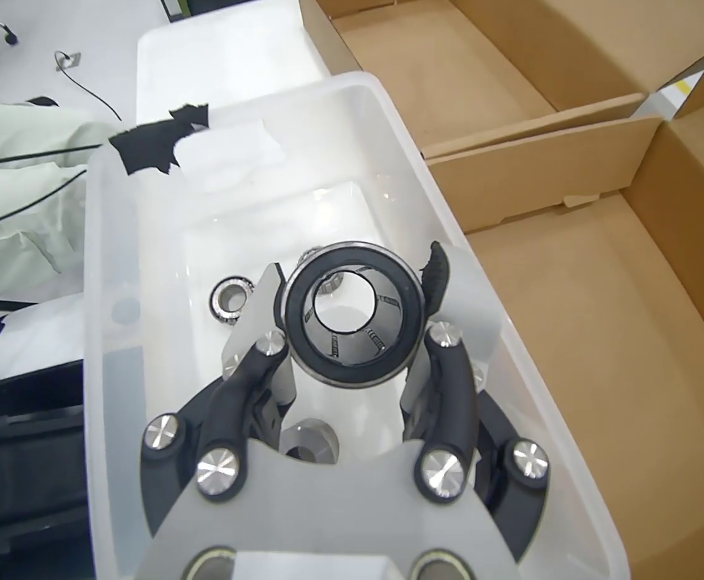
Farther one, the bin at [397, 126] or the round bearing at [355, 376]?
The bin.

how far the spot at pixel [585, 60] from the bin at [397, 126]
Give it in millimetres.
232 millimetres.

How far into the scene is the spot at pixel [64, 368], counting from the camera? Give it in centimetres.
44.3 centimetres.

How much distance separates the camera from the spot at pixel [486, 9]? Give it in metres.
0.314 metres.

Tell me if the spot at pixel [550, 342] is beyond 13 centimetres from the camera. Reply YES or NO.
YES.

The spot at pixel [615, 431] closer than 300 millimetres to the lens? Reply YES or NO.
YES.

